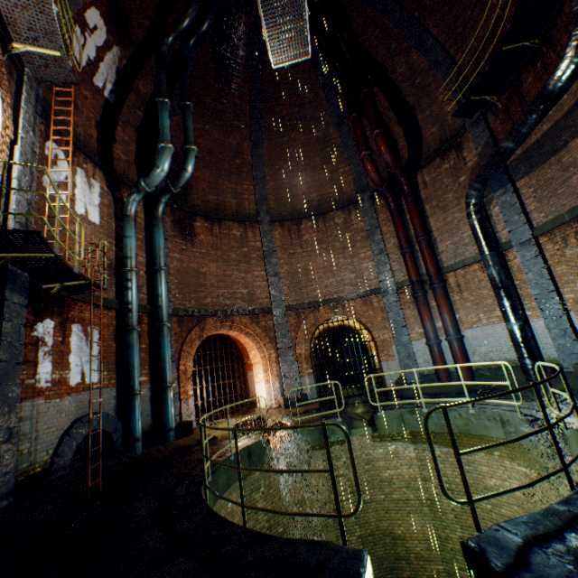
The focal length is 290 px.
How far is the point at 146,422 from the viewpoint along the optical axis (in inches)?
373

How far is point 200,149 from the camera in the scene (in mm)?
14477

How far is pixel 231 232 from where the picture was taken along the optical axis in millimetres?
14797

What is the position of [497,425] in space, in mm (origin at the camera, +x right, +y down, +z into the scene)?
(5445, 3579, 7559)

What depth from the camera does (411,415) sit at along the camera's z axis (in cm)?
950

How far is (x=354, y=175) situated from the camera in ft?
50.2

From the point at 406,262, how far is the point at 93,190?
1243cm

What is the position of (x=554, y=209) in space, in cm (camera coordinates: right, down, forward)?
(805, -239, 875)

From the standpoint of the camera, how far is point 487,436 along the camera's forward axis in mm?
8086

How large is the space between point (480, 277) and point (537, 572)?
10.6 m

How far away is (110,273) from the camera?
31.3 ft

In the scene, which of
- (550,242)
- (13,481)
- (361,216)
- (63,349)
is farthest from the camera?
(361,216)

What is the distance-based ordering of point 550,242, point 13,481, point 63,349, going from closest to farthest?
point 13,481 < point 63,349 < point 550,242

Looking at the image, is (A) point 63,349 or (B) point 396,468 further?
(B) point 396,468

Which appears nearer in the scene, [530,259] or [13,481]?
[13,481]

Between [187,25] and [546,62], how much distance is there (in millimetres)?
12041

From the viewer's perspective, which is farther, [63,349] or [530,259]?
[530,259]

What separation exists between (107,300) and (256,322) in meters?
6.49

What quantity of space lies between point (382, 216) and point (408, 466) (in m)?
10.7

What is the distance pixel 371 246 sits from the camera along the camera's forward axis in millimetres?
14367

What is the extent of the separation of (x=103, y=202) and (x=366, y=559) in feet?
37.8

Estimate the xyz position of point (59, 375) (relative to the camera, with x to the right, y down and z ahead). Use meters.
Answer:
(-5.60, 2.10, 7.04)

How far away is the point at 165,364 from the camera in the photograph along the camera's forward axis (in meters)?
10.1
